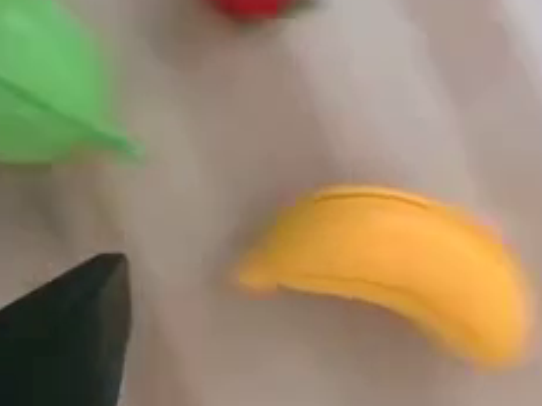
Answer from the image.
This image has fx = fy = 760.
**Question:** Is the point at (x=73, y=282) more in the foreground than the point at (x=385, y=299)?
Options: No | Yes
**Answer:** Yes

**Question:** what's the real distance the point at (x=385, y=299) to the point at (x=531, y=64)
Options: 0.115 metres | 0.053 metres | 0.250 metres
**Answer:** 0.115 metres

**Question:** The point at (x=531, y=64) and the point at (x=188, y=371): which one is nearer to the camera?
Options: the point at (x=531, y=64) | the point at (x=188, y=371)
**Answer:** the point at (x=188, y=371)

**Question:** Using depth, how far is the point at (x=533, y=390) from the point at (x=411, y=163)?
Options: 0.092 metres | 0.191 metres
**Answer:** 0.092 metres

**Question:** Which is farther out, the point at (x=423, y=231) or the point at (x=533, y=390)?
Options: the point at (x=533, y=390) | the point at (x=423, y=231)
**Answer:** the point at (x=533, y=390)

